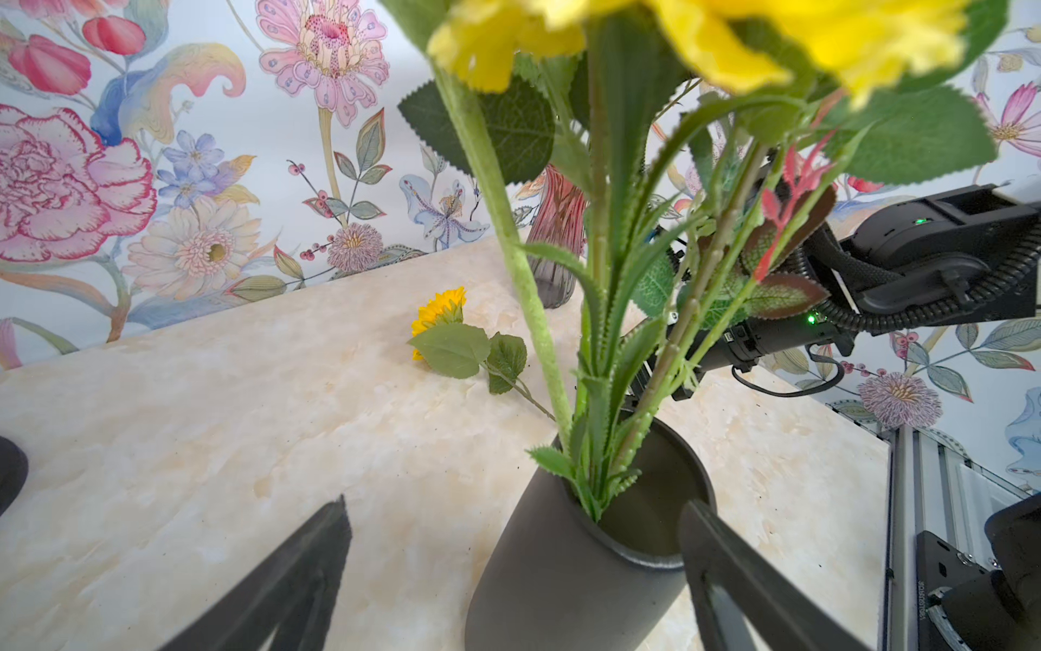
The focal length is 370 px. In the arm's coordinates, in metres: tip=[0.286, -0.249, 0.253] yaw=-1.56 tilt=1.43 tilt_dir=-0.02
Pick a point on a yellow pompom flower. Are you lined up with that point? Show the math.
Yellow pompom flower: pixel (442, 310)
Spot straight below the gripper: below the picture
Offset right in the picture ≈ -0.060 m
Offset up in the picture ≈ 0.326 m
Picture right, in the arm's axes = (cos(yaw), sin(yaw)) = (cos(-1.56), sin(-1.56)) = (0.011, -1.000)
Picture up, in the arm's axes = (-sin(yaw), cos(yaw)) = (1.000, 0.011)
Move = offset right × picture right + offset up × picture up = -0.060 × (0.011, -1.000) + 0.326 × (1.000, 0.011) = (0.325, 0.064) m
Goal = tip + move = (0.286, -0.249) + (0.325, 0.064) = (0.611, -0.185) m
Distance to move = √(0.325² + 0.064²) = 0.331 m
Lined up (within 0.02 m)? 0.331 ≥ 0.02, so no
